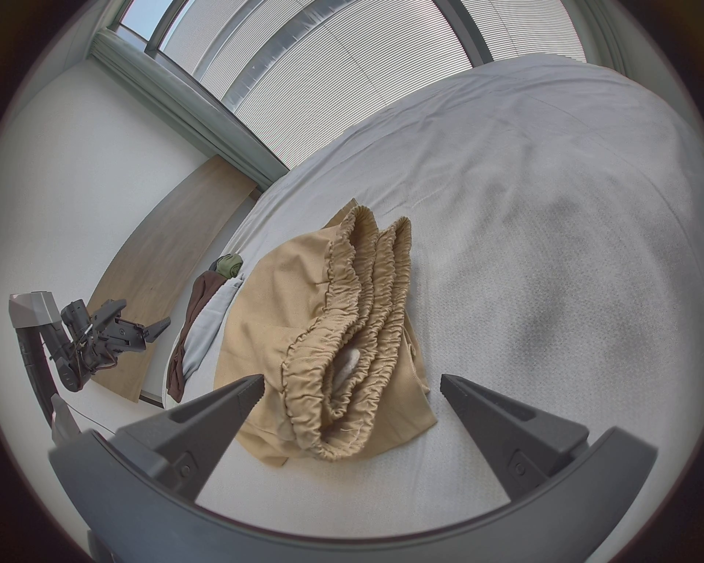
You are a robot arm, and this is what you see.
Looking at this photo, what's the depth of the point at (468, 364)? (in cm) I'd say 8.9 cm.
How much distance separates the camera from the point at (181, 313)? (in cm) I'd say 73.6 cm.
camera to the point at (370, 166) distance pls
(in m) That's 0.317 m.
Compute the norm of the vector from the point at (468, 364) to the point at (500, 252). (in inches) 2.9 in
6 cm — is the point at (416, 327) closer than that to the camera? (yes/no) no
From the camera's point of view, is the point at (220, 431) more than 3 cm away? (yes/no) yes
